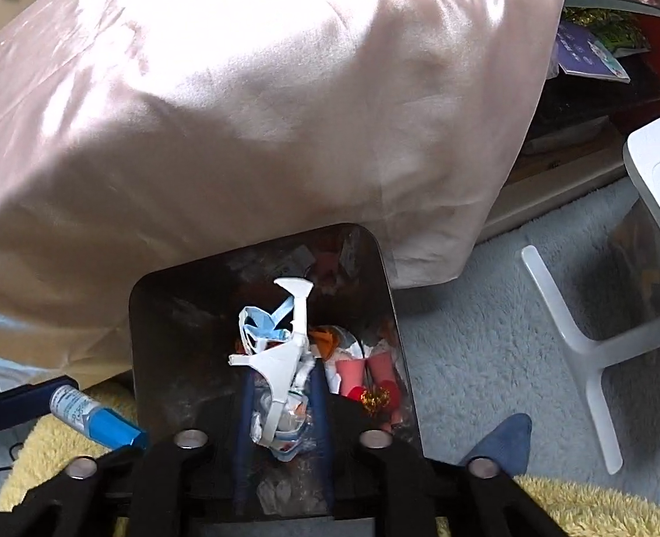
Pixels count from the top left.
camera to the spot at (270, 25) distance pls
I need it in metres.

Roughly 0.115 metres from the viewpoint.

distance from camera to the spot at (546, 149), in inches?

The depth is 15.8 inches.

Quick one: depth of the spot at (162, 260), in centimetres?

Close to 23.3 centimetres.

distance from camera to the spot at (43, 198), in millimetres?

Close to 120 millimetres.

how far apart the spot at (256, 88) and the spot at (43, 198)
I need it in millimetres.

Somewhere around 106 millimetres.

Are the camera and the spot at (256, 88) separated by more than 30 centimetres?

nope

